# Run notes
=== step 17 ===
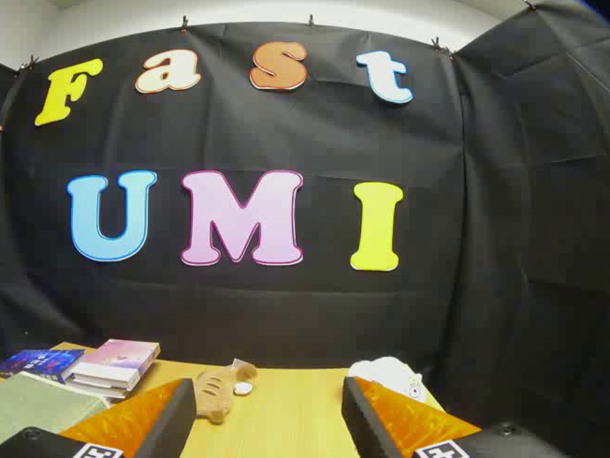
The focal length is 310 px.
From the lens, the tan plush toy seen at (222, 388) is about 57.0 centimeters away.
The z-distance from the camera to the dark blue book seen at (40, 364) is 49.9 centimeters.
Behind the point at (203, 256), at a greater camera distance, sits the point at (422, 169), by 13.9 centimeters.
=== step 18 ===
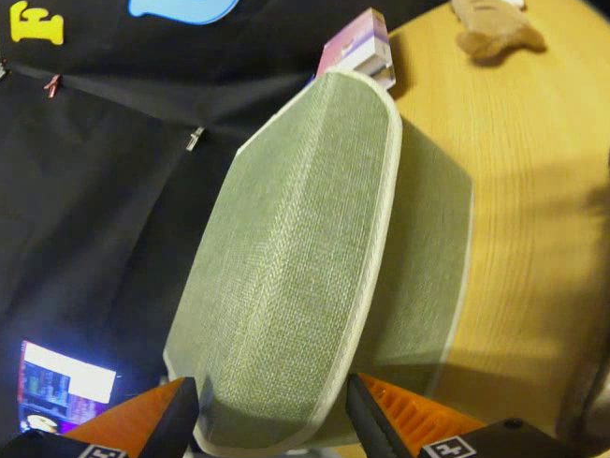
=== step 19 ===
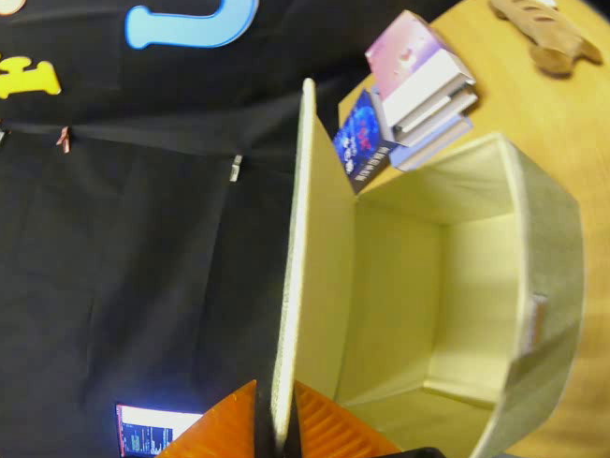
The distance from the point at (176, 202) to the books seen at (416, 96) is 85.0 centimeters.
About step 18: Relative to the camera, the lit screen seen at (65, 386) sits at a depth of 62.3 centimeters.
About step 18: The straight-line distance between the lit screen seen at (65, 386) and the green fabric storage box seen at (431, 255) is 108.2 centimeters.
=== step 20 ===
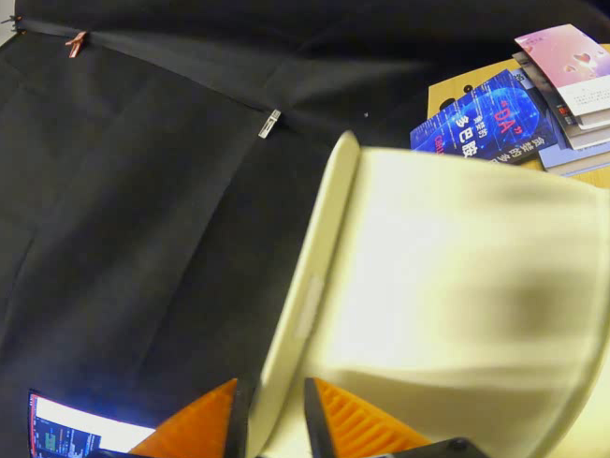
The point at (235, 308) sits 71.7 centimeters from the camera.
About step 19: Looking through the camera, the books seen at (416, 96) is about 37.5 centimeters away.
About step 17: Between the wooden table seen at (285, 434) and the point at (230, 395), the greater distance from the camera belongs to the point at (230, 395).
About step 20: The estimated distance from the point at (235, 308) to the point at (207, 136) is 51.1 centimeters.
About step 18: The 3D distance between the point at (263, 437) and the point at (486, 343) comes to 18.2 centimeters.
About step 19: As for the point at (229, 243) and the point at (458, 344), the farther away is the point at (229, 243).
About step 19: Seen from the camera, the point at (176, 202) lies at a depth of 97.6 centimeters.
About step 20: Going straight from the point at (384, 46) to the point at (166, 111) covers 58.0 centimeters.
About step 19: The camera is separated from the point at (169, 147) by 101.5 centimeters.
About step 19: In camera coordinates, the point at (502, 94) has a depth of 33.7 centimeters.
